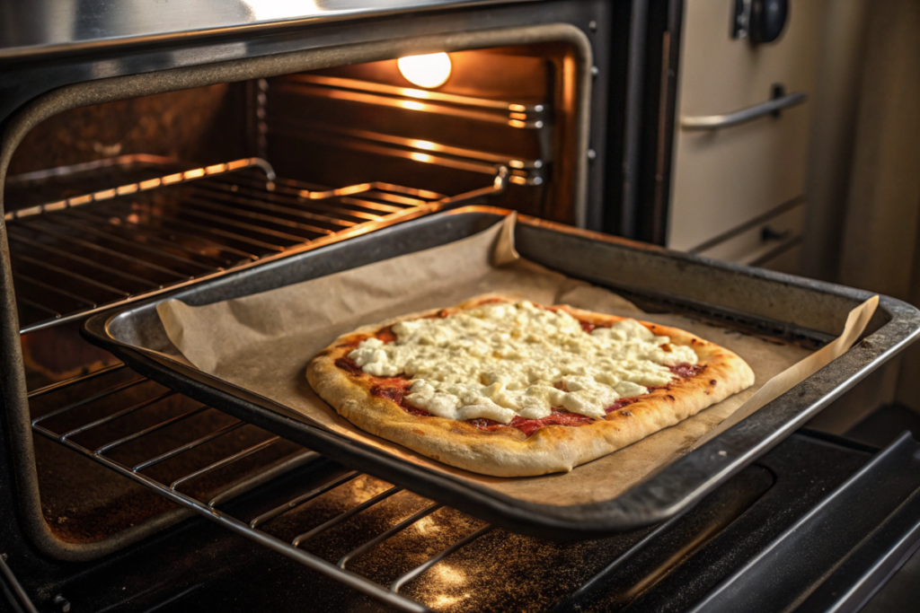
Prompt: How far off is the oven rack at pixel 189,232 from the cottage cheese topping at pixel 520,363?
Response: approx. 0.338 m

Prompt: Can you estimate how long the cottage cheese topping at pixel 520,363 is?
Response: approx. 0.194 m

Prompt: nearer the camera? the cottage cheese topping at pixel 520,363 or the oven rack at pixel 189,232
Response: the cottage cheese topping

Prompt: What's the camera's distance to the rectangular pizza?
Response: approx. 0.734 m

